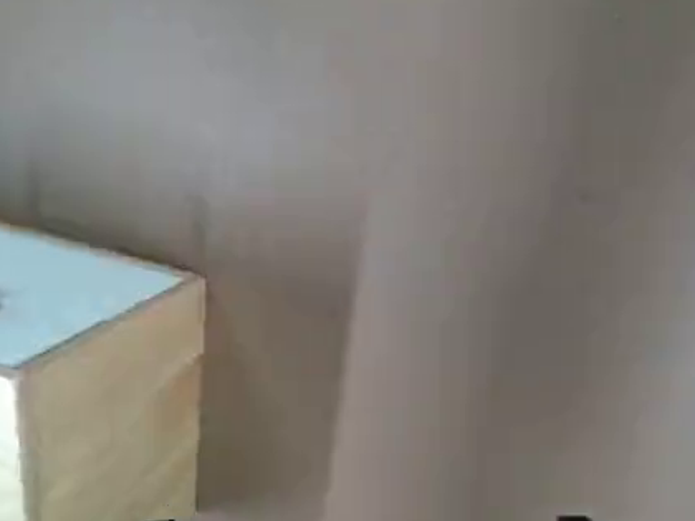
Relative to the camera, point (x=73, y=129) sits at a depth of 57 centimetres.
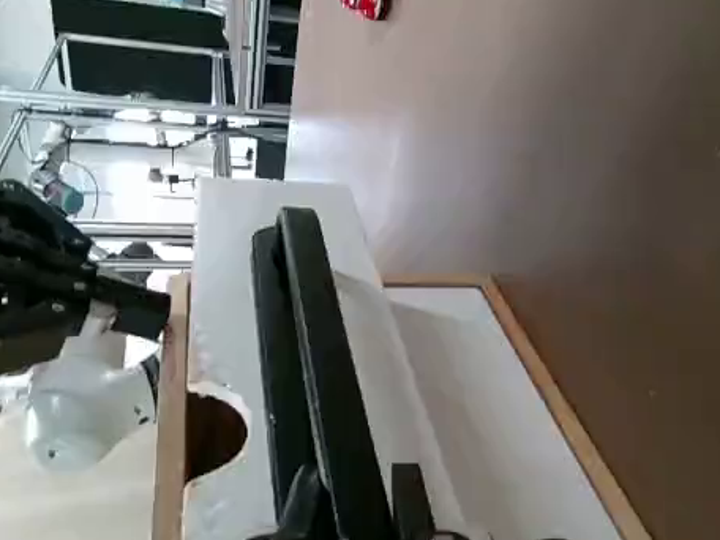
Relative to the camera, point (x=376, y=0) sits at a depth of 65 centimetres.
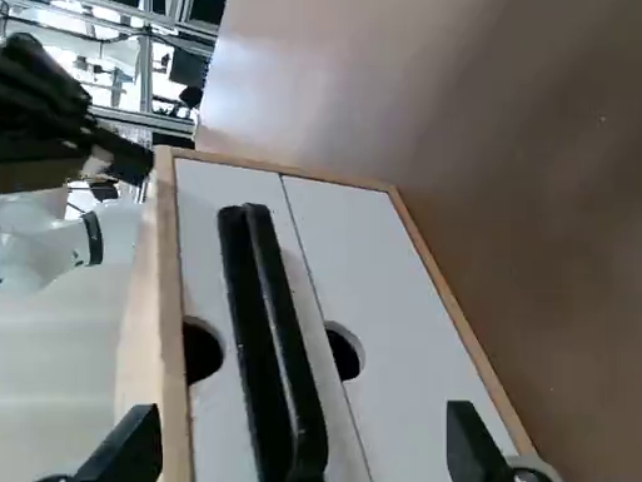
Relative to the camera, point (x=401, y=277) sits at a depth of 34 centimetres.
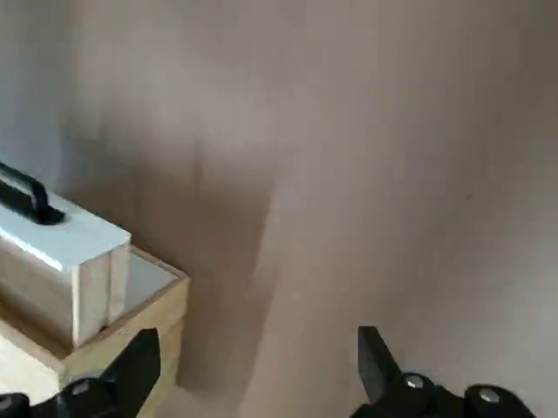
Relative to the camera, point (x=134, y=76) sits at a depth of 44 centimetres.
